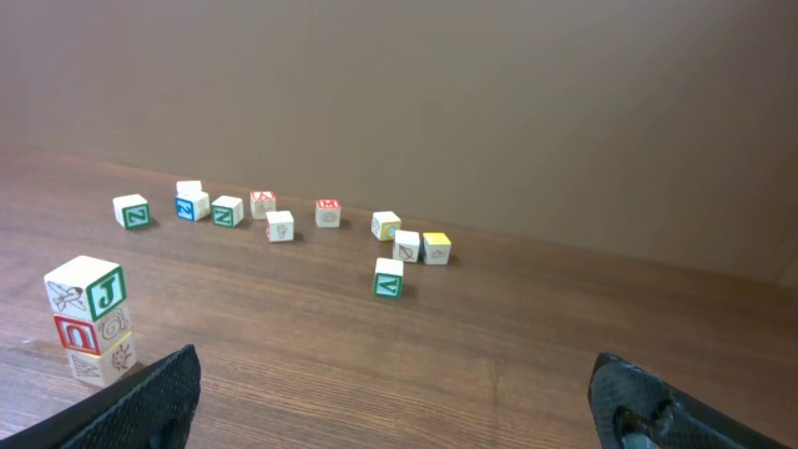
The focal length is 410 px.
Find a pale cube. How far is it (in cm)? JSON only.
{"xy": [84, 284], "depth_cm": 25.5}
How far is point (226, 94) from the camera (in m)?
0.61
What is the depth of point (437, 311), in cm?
43.2
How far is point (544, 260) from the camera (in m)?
0.57
